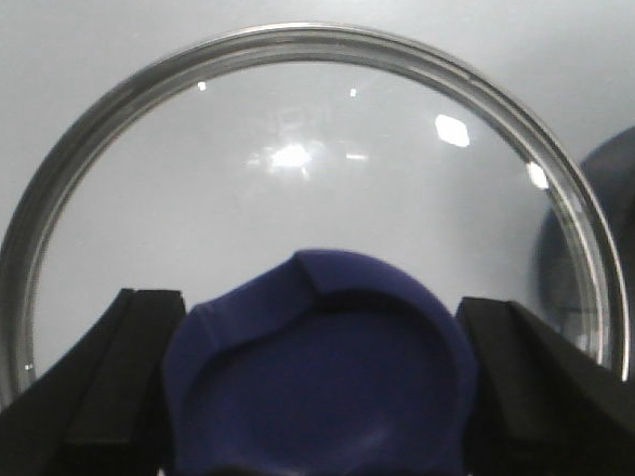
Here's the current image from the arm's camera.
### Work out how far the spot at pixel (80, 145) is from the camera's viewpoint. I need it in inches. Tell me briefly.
6.1 in or so.

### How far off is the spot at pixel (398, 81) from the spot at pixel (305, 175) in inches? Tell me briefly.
approx 2.7 in

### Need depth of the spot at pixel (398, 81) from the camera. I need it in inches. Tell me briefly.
Roughly 10.7 in from the viewpoint.

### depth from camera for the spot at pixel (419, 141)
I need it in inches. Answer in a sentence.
That's 10.8 in.

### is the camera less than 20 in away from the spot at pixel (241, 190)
yes

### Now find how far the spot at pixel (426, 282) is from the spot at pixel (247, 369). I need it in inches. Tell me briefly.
approx 8.2 in

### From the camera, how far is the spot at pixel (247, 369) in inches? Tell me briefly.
3.2 in from the camera.

